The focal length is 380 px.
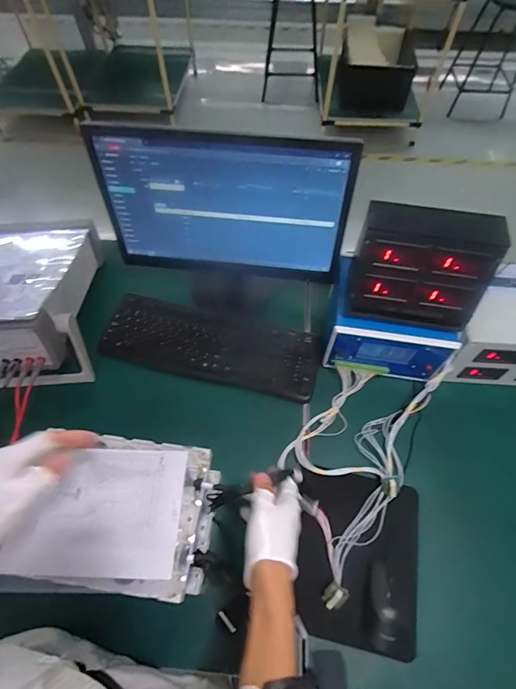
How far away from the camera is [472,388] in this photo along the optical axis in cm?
71.0

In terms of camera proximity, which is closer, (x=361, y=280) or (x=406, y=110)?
(x=361, y=280)

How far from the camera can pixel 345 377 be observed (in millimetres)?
716

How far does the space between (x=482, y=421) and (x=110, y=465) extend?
2.127 ft

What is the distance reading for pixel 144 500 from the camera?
480 millimetres

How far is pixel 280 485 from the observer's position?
483mm

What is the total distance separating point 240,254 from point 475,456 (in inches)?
23.15

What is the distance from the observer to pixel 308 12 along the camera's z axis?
7.235 ft

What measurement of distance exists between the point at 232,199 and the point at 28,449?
491 mm

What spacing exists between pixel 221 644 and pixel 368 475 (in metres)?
0.327

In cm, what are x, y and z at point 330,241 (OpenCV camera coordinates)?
(13.2, -18.7, 68.7)

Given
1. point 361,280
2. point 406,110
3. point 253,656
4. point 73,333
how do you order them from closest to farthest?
point 253,656
point 361,280
point 73,333
point 406,110

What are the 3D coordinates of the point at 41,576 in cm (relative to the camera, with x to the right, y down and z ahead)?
(-25.1, 26.9, 43.7)

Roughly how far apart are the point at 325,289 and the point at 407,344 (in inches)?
8.77

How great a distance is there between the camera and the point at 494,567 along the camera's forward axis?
63.6 centimetres

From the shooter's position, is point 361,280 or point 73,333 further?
point 73,333

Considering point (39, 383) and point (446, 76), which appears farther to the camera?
point (446, 76)

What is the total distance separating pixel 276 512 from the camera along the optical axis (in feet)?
1.424

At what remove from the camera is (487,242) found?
510 mm

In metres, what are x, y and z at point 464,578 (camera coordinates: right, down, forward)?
(0.353, 0.400, 0.644)

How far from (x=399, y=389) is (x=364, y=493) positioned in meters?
0.208

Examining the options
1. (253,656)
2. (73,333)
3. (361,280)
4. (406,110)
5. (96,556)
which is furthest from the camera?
(406,110)

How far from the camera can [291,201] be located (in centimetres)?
64.1
